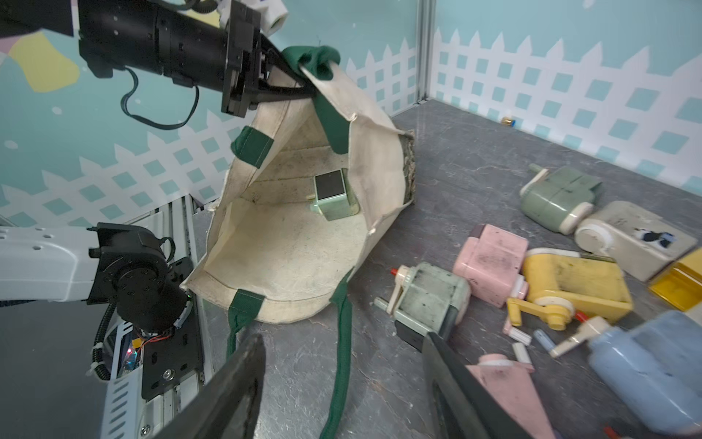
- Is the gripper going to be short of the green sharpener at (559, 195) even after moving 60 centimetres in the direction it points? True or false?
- false
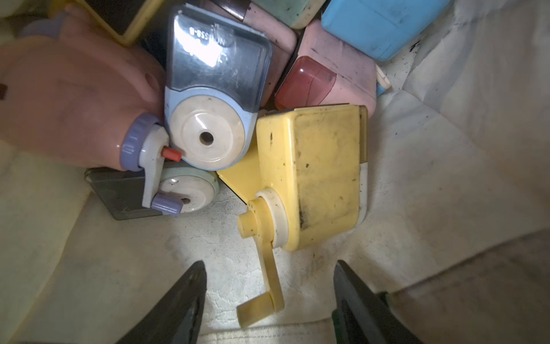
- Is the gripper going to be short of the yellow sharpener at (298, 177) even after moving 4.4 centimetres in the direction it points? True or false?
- false
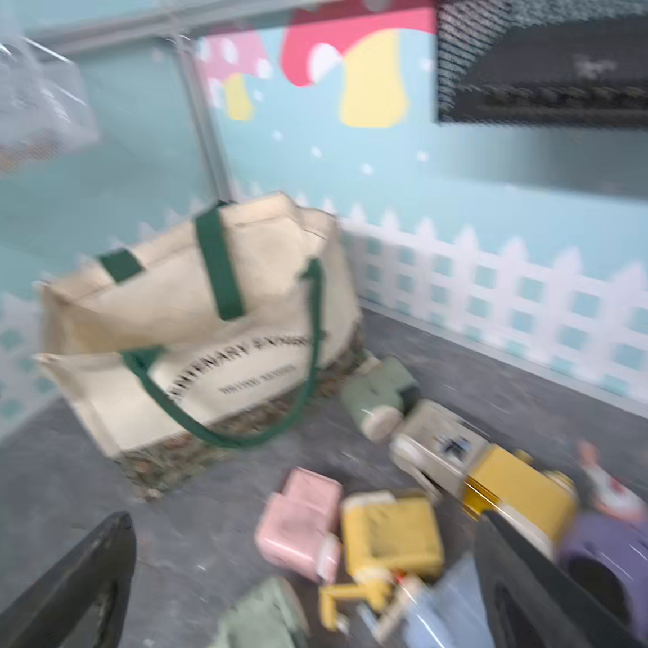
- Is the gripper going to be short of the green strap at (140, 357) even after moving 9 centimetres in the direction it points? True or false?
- true
